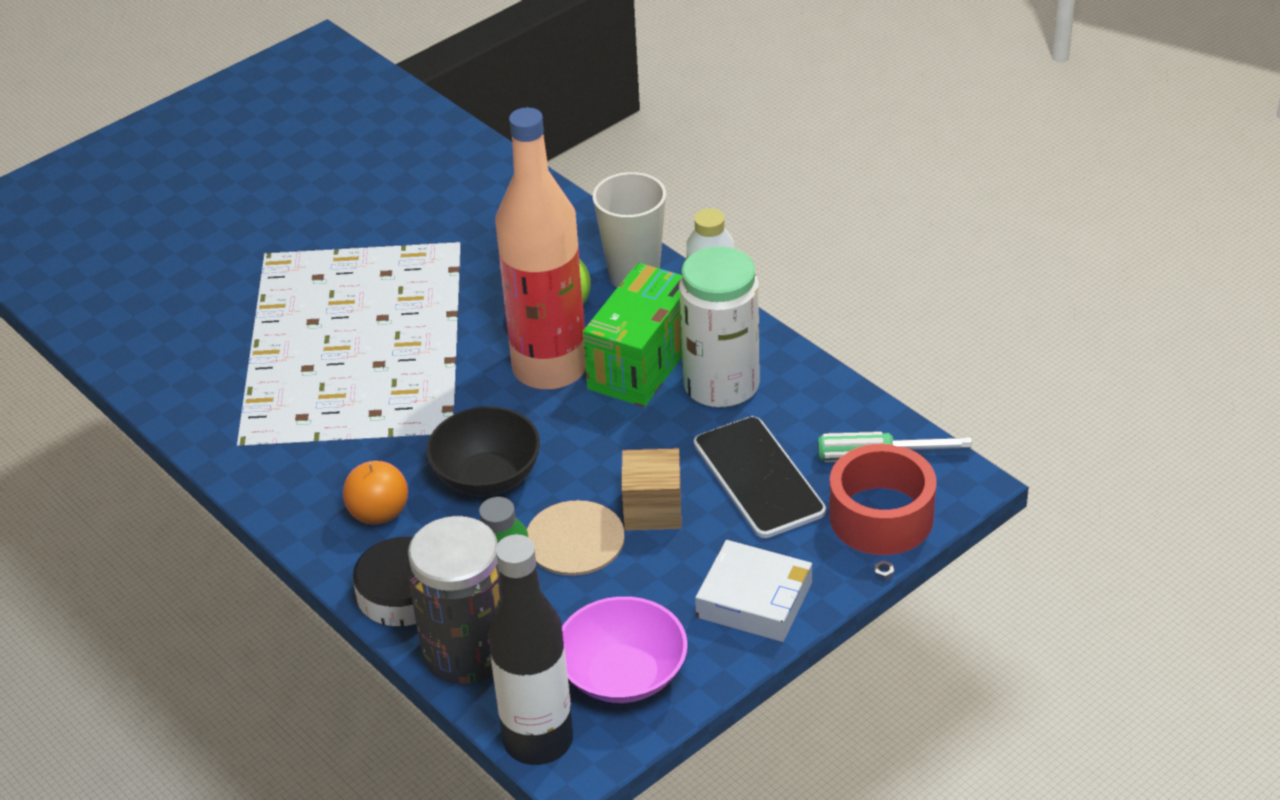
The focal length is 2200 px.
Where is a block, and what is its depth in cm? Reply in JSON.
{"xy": [651, 489], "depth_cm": 199.7}
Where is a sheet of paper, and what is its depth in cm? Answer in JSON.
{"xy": [352, 344], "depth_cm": 224.3}
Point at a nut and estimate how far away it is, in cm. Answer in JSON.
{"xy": [883, 575], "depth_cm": 196.7}
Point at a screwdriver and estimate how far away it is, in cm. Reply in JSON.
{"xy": [852, 441], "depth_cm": 207.0}
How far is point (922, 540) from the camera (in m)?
2.00
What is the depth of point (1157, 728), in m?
2.62
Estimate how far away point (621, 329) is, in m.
2.12
